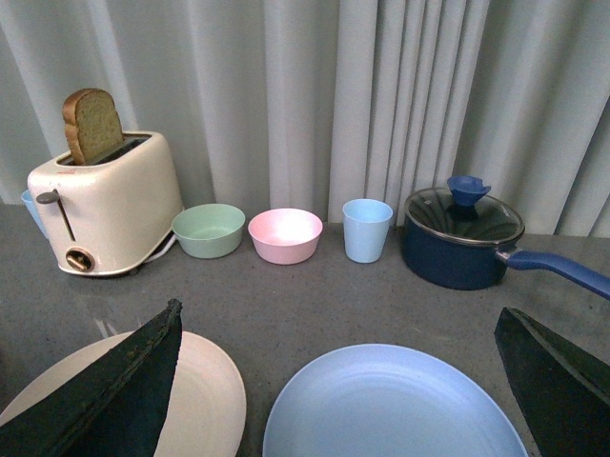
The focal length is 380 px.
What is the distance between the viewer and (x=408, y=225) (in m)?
0.57

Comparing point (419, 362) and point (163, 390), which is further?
point (419, 362)

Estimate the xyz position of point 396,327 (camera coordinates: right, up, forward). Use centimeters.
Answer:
(11.7, -12.0, 48.4)

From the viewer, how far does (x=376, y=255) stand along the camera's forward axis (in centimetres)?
60.3

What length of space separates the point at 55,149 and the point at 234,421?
603 mm

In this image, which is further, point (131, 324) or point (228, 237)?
point (228, 237)

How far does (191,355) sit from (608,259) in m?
0.67

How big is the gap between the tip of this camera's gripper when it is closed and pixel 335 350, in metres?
0.33

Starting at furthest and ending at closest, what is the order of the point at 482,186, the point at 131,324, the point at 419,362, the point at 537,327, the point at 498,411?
the point at 482,186 > the point at 131,324 > the point at 419,362 > the point at 498,411 > the point at 537,327

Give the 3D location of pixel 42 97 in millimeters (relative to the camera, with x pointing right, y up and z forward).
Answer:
(-441, 228, 630)

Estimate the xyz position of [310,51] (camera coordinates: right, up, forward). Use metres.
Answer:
(0.007, 0.271, 0.563)

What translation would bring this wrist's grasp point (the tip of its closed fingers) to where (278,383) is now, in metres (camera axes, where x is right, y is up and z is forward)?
(-0.036, -0.140, 0.309)

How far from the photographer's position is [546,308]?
1.690 ft

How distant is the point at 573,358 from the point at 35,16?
2.540 feet

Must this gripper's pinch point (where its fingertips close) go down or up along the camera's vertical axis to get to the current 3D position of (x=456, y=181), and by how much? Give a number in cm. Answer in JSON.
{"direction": "up", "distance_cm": 9.9}

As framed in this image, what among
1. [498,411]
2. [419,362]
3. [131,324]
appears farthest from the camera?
[131,324]

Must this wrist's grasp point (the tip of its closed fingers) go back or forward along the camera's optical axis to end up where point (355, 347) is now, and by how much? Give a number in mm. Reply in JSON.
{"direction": "forward", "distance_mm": 315}

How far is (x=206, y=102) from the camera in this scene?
2.003ft

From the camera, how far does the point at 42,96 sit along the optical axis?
0.63 meters

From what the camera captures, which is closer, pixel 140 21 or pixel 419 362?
pixel 419 362

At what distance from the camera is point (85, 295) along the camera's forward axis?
528 millimetres

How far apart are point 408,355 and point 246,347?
7.35 inches

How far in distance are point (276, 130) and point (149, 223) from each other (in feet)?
0.82

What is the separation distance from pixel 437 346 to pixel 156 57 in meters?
0.61

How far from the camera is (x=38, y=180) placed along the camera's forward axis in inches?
18.99

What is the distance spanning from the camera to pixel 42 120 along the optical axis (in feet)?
2.14

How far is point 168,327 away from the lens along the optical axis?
0.293 ft
